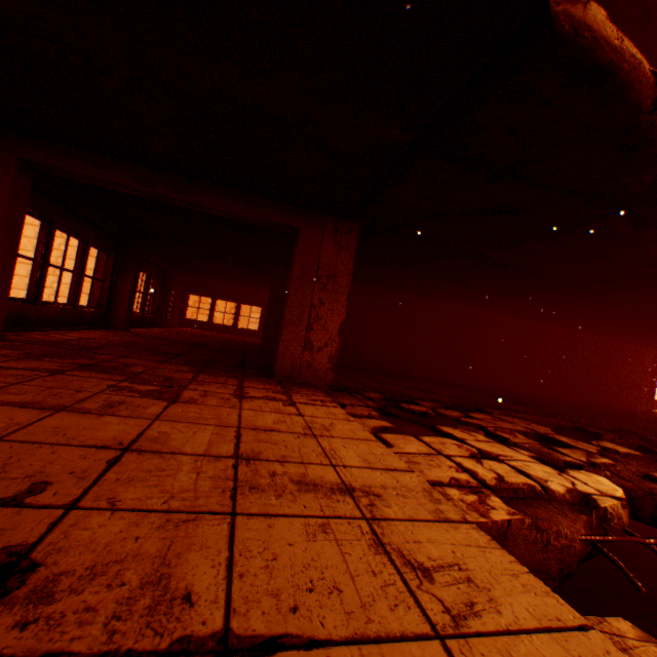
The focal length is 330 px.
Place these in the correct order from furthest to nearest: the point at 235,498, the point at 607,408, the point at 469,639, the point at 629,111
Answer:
the point at 607,408
the point at 629,111
the point at 235,498
the point at 469,639

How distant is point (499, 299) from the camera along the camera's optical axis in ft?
30.2

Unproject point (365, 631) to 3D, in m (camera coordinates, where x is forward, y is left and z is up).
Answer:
(0.86, -0.10, -0.79)

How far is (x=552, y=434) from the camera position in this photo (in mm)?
4461

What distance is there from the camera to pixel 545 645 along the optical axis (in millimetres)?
913

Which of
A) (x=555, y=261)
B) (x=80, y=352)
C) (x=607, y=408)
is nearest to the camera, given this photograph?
(x=80, y=352)

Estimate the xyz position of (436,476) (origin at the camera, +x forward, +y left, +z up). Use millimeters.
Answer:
(2314, -763, -1045)

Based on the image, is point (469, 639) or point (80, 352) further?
point (80, 352)

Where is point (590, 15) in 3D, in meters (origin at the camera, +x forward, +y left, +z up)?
(1.96, -1.56, 1.86)

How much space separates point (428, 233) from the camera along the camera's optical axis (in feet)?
17.4

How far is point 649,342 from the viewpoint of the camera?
1229 cm

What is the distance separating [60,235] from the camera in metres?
34.2

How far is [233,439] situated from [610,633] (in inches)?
73.8

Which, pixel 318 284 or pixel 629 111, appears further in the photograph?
pixel 318 284

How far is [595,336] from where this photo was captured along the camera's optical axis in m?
13.0

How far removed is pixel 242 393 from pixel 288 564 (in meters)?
2.60

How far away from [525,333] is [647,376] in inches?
254

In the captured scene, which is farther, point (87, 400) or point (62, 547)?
point (87, 400)

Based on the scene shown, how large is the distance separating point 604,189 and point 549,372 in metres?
11.2

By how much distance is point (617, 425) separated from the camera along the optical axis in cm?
694

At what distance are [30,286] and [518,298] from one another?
35.0 ft

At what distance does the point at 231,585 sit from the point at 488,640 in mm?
722

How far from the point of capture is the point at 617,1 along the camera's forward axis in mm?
4262
